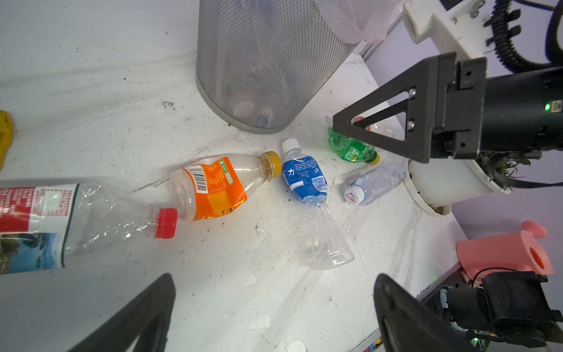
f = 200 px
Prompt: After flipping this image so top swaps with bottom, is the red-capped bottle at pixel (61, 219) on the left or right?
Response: left

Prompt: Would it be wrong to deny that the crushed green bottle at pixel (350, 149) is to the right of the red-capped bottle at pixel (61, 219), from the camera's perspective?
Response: yes

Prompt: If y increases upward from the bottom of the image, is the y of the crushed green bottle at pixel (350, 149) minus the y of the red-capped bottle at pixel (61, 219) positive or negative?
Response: positive

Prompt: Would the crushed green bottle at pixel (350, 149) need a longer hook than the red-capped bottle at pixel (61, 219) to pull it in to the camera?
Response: yes

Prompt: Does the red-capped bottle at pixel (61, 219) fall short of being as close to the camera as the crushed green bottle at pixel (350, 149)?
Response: no

